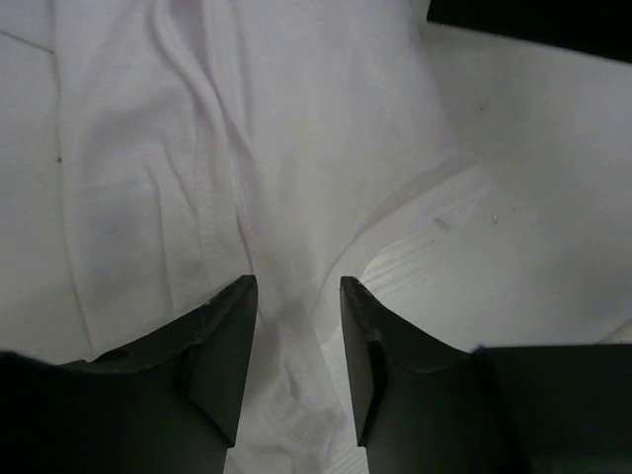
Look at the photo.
Where along the depth axis is the point at (268, 351), counting from the camera (cm)? Round it. Leave out the unit.
=> 18
Along the viewing direction, how far away is the point at (205, 92) (cm)? Round it. Leave out the unit.
=> 15
Can you measure the point at (327, 333) to the point at (502, 447) (cm)? Round it. Leave out the unit.
=> 16
what is distance of the point at (327, 333) to the camera
Answer in cm. Round it. Leave out the unit.
=> 19
